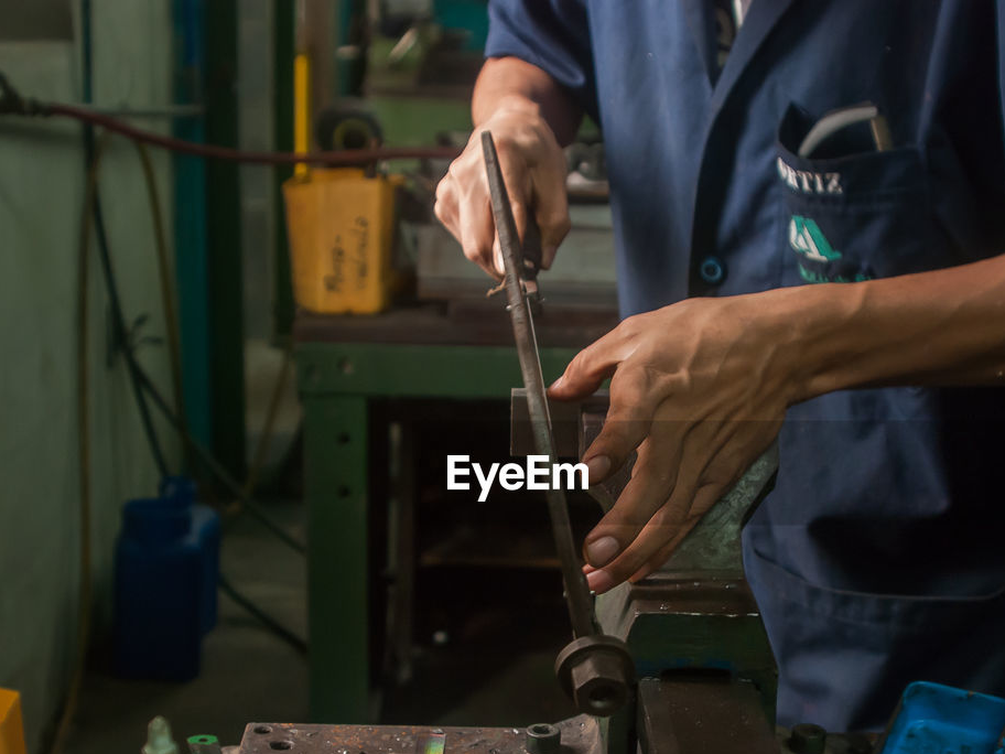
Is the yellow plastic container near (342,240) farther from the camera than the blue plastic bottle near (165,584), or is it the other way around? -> The blue plastic bottle.
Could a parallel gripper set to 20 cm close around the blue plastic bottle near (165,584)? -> Yes.
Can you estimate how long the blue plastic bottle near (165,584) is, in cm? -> 26.6 cm.
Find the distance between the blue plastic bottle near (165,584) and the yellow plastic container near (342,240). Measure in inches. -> 29.6 in.
